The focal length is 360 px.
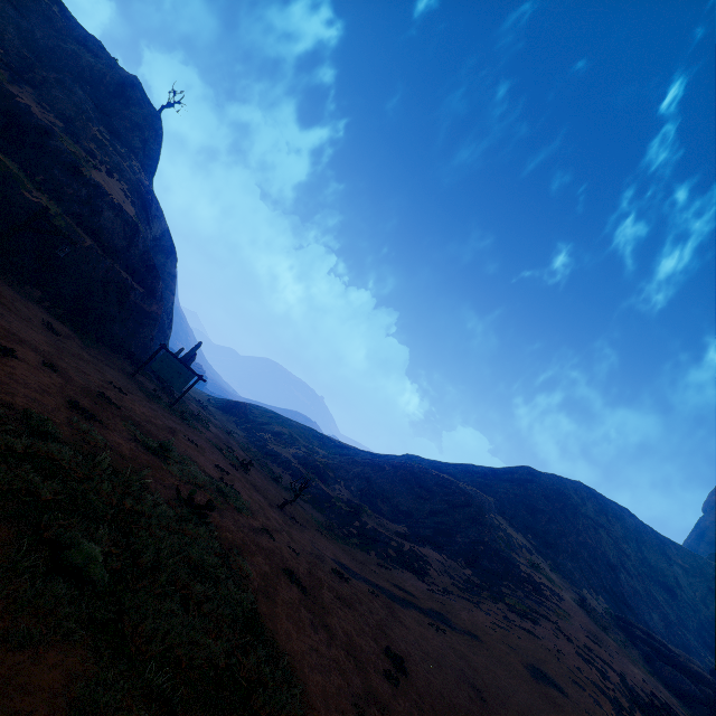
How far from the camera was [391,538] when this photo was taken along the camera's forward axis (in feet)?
77.4

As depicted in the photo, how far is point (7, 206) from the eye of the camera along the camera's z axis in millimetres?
14555

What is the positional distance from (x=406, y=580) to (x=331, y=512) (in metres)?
8.42

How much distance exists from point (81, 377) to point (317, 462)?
27548 millimetres

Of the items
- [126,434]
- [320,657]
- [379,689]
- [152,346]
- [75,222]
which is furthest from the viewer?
[152,346]

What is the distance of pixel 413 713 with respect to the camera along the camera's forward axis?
21.9ft

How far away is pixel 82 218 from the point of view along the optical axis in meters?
19.4

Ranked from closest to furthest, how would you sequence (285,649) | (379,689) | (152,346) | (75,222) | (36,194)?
(285,649)
(379,689)
(36,194)
(75,222)
(152,346)

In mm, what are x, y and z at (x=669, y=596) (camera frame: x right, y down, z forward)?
(36988, 28355, 42500)

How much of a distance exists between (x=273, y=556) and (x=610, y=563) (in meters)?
43.9

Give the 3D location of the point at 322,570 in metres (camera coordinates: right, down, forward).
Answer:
(-1.10, 6.59, 11.12)

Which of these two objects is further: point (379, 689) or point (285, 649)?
point (379, 689)

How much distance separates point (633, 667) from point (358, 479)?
22.3 metres

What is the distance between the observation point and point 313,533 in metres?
16.6

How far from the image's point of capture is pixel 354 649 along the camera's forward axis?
286 inches

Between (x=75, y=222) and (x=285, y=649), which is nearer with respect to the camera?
(x=285, y=649)

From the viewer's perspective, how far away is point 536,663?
14.0 meters

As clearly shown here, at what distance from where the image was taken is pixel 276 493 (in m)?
19.5

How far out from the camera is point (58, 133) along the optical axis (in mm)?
20344

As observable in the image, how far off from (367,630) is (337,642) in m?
2.40

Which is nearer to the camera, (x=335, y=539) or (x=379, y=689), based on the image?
(x=379, y=689)

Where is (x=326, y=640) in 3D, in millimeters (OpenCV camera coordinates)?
(-592, 5246, 6648)

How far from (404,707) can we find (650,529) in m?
65.1
